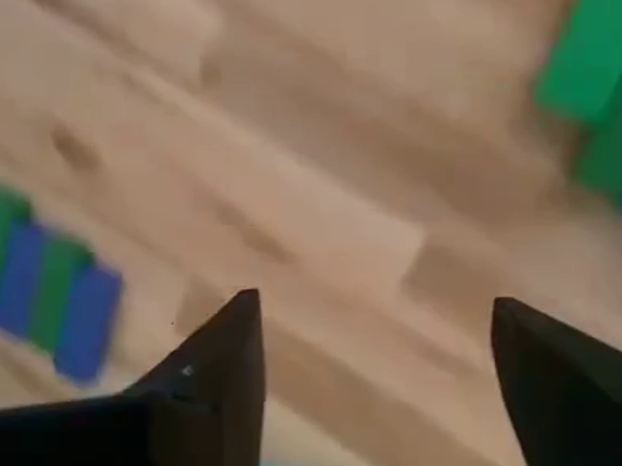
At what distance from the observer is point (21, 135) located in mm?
328

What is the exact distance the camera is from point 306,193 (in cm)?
26.8

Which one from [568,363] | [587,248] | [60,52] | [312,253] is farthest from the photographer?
[60,52]

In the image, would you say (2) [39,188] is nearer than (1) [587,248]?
No

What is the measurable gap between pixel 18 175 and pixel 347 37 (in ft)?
0.731

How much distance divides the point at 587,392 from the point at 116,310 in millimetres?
306

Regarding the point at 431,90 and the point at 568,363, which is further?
the point at 431,90

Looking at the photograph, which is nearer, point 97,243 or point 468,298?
point 468,298

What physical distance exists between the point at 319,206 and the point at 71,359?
0.622 feet

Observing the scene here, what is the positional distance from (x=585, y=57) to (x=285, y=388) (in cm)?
22.5

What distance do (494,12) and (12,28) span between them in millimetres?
267

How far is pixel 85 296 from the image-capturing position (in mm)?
324

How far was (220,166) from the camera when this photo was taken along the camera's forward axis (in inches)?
11.14

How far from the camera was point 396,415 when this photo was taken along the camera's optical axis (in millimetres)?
276

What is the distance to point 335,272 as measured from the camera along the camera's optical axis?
0.272 meters

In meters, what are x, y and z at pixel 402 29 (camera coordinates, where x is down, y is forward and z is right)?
(-0.093, 0.233, 0.042)

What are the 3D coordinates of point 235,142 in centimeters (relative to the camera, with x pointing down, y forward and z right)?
(-4.7, 27.7, -3.8)

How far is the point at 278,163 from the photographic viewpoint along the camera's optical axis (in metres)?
0.270

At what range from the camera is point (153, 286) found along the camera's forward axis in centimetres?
31.6

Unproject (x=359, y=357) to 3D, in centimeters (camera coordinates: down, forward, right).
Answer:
(6.6, 27.7, 2.6)

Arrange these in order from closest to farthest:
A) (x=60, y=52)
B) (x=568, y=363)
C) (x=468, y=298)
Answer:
(x=568, y=363) < (x=468, y=298) < (x=60, y=52)

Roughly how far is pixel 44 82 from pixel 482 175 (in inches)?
9.89

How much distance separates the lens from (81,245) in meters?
0.328
